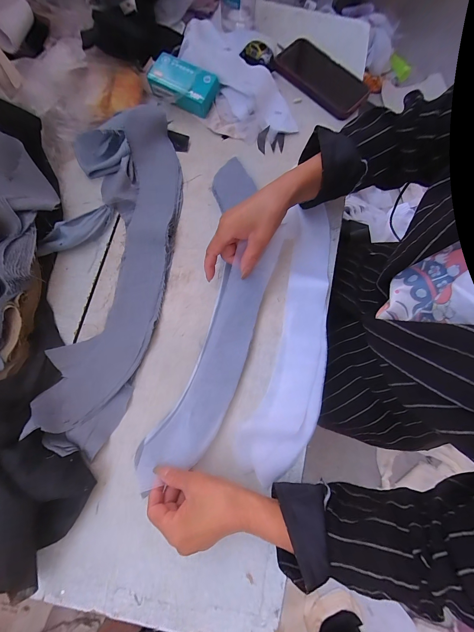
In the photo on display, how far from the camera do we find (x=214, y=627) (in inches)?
12.18

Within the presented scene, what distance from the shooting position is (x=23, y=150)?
1.175 feet

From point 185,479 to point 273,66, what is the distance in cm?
65.7

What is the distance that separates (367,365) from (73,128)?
58.2 centimetres

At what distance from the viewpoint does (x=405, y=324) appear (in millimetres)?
263

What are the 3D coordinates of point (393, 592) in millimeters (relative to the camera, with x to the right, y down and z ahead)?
(143, 253, 241)

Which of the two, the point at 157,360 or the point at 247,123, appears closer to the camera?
the point at 157,360

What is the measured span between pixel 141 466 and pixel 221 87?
0.589 m

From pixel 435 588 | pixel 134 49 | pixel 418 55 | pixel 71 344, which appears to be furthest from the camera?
pixel 418 55

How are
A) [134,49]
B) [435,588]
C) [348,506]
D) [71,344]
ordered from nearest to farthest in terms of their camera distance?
[435,588], [348,506], [71,344], [134,49]

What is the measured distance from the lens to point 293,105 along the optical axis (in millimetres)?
461

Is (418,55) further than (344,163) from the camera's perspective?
Yes

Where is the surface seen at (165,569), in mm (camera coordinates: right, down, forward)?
(-86, 304, 315)

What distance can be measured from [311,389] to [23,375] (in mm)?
367

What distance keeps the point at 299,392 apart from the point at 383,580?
187mm

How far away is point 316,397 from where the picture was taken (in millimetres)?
358

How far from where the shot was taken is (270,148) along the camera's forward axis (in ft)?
1.435

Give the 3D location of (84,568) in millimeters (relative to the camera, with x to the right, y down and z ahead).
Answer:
(-180, 298, 312)

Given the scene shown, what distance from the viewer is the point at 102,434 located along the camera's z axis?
338 mm

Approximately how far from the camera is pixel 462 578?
217 millimetres

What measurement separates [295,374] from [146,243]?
0.932 feet

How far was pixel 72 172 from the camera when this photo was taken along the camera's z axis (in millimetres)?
420

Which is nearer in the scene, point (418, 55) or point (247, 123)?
point (247, 123)
